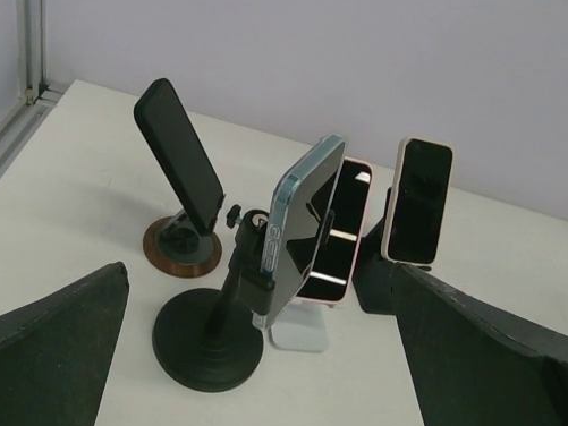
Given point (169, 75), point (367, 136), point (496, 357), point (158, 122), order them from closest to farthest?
point (496, 357) → point (158, 122) → point (169, 75) → point (367, 136)

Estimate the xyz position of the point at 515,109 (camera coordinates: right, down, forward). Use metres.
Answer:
(0.388, -0.174, 0.763)

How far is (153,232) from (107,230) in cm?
5.3

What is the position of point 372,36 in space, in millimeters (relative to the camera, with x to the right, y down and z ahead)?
(133, -266, 682)

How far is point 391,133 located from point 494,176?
8.98 inches

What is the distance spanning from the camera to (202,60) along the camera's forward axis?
2.300ft

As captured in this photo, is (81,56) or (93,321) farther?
(81,56)

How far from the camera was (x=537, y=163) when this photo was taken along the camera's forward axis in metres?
0.834

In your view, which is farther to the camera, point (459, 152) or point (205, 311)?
point (459, 152)

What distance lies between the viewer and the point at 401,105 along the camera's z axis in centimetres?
75.7

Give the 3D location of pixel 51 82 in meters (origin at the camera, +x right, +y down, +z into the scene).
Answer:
(-0.384, -0.217, 0.717)

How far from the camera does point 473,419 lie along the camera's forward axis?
3.65 inches

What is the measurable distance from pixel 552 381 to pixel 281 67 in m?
0.694

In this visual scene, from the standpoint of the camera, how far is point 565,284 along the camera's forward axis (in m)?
0.747

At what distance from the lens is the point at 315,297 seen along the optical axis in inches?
17.97

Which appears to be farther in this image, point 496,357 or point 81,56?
point 81,56

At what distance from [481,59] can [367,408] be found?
0.553m

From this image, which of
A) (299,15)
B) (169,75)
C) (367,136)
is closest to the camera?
(299,15)

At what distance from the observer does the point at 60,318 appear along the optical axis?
98 mm

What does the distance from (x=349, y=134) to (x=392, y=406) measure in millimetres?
472

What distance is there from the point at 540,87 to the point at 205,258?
61.0cm

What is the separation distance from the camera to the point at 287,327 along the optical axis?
49.0 cm

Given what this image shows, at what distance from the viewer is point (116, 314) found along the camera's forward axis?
0.444ft
